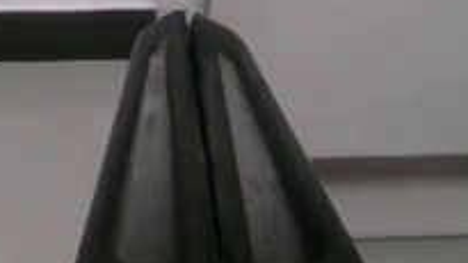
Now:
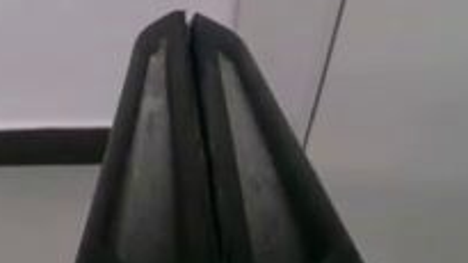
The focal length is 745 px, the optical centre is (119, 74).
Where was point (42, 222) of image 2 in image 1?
out of view
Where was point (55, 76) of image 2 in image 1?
out of view
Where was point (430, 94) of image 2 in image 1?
out of view
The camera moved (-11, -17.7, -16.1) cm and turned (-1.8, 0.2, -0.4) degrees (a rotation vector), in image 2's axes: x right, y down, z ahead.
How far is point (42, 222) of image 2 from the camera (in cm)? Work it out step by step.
Match in image 1: out of view, so can't triangulate
Depth ≈ 101.5 cm
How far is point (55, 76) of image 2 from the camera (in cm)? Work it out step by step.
Match in image 1: out of view, so can't triangulate
Depth ≈ 97.6 cm
